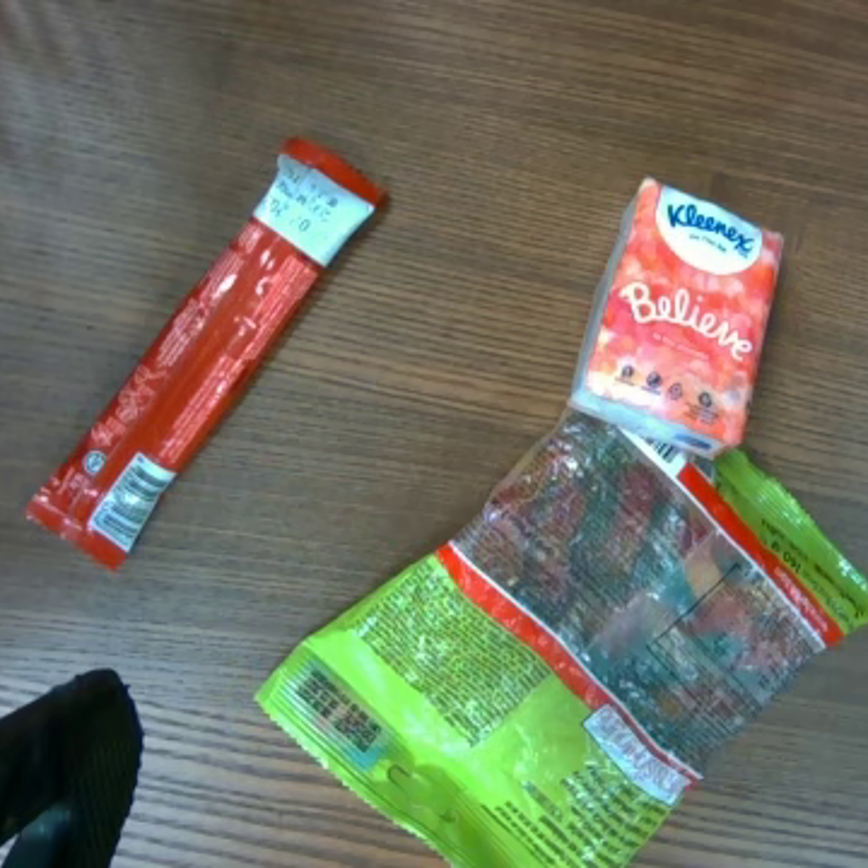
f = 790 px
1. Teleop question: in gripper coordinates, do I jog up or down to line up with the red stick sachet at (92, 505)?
Down.
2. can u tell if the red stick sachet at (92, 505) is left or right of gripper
Left.
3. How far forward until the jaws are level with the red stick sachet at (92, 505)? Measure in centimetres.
14.5 centimetres.
